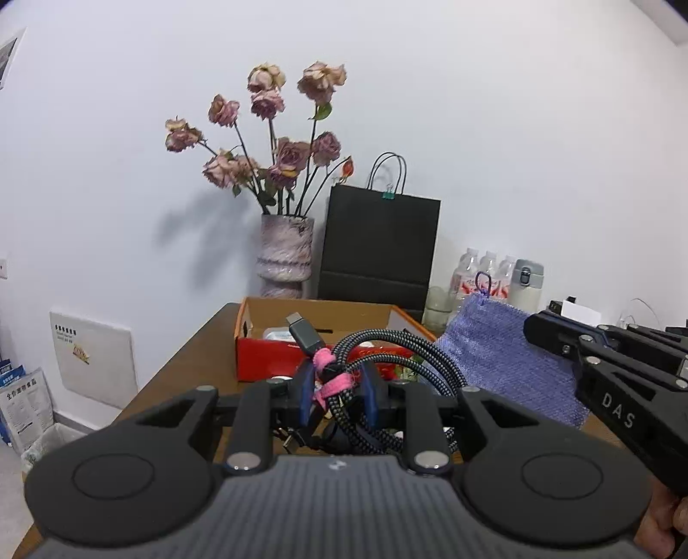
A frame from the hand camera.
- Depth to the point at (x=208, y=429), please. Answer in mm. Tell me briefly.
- It's about 80mm away.
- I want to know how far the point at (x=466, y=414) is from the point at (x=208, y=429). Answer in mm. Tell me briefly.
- approx 74mm
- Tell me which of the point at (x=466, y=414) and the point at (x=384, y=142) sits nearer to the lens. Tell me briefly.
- The nearer one is the point at (x=466, y=414).
